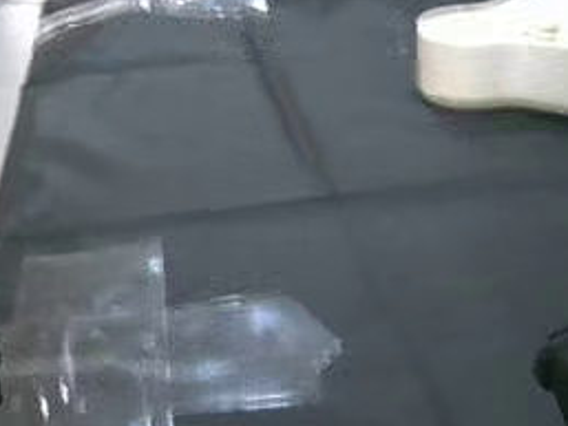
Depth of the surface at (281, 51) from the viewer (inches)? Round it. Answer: roughly 20 inches
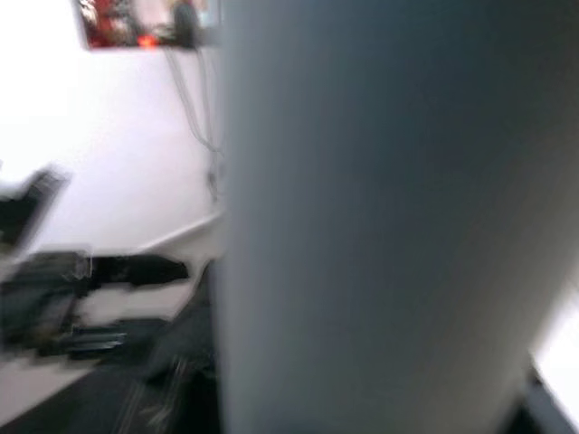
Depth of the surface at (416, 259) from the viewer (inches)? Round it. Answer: roughly 2 inches
